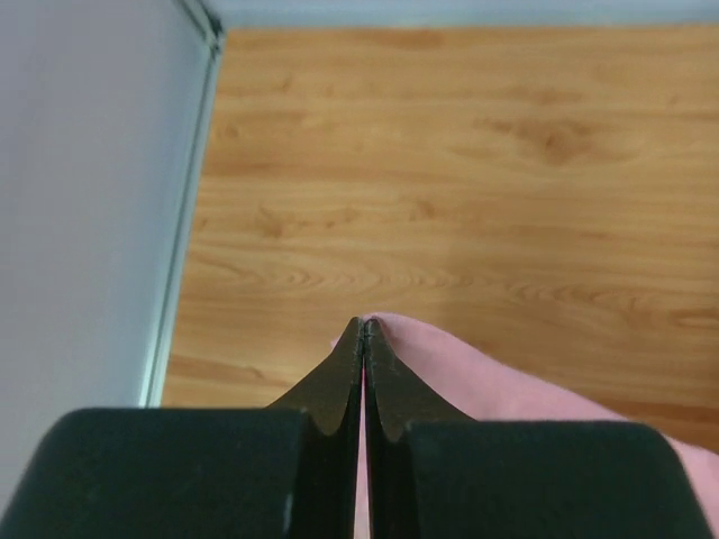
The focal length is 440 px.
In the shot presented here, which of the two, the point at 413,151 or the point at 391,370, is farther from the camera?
the point at 413,151

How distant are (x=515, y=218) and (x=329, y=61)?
309 mm

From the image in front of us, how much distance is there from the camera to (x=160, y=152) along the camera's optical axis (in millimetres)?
553

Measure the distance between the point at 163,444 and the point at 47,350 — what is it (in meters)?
0.49

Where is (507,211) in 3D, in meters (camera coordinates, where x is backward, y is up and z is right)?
(-0.491, 0.069, 0.157)

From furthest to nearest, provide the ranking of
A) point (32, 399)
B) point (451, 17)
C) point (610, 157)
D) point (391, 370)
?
1. point (451, 17)
2. point (610, 157)
3. point (32, 399)
4. point (391, 370)

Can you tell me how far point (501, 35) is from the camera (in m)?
0.53

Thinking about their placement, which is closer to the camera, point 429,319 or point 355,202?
point 429,319

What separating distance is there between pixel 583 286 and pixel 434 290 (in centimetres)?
15.8

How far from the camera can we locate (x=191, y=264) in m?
0.53

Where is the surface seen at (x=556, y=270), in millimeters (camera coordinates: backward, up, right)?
(-471, 3, 204)

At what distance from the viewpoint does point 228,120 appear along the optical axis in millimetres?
566

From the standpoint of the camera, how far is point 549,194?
488 millimetres

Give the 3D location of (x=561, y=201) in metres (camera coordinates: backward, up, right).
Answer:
(-0.484, 0.079, 0.215)

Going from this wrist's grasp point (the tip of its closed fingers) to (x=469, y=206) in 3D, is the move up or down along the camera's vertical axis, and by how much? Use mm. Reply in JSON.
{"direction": "up", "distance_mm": 96}

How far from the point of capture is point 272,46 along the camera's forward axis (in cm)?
57.7

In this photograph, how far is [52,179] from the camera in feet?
1.34

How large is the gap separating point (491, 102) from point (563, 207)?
0.15 metres

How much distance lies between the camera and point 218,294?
0.52 meters

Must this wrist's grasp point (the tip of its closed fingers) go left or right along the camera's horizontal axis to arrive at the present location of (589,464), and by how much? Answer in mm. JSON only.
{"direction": "right", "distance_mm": 17}

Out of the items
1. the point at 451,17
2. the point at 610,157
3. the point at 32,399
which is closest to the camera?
the point at 32,399

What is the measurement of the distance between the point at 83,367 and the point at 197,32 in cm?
46.3

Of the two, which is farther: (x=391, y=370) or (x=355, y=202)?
(x=355, y=202)

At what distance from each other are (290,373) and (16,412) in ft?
0.83

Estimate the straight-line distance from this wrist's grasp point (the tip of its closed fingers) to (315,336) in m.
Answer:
0.35

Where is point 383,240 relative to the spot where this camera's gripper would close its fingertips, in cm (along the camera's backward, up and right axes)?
(-35.6, 5.7, 2.0)

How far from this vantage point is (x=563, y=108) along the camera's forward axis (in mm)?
504
